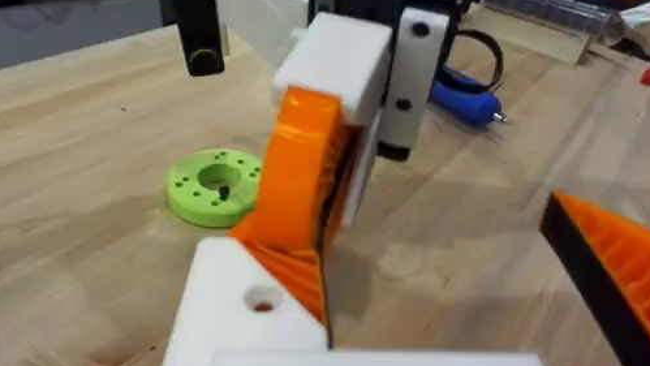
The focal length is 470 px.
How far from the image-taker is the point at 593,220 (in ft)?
0.47

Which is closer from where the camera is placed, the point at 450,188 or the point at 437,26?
the point at 437,26

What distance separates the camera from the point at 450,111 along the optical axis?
59.6 centimetres

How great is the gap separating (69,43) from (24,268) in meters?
1.33

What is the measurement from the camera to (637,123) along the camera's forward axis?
2.107 feet

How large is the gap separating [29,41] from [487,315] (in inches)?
59.17

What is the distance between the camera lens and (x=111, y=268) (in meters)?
0.34

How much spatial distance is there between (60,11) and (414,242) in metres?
1.41

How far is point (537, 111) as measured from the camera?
62.9cm

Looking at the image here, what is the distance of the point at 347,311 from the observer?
34.3 cm

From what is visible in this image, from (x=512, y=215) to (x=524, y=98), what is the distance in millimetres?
270

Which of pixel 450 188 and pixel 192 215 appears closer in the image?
pixel 192 215

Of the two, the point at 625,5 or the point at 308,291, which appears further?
the point at 625,5

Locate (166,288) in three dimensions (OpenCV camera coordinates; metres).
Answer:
(-0.113, 0.075, 0.338)

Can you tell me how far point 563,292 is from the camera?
38.4 centimetres

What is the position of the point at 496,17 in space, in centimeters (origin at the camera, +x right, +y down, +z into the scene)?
(29.5, -28.4, 81.4)

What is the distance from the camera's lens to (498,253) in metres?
0.41

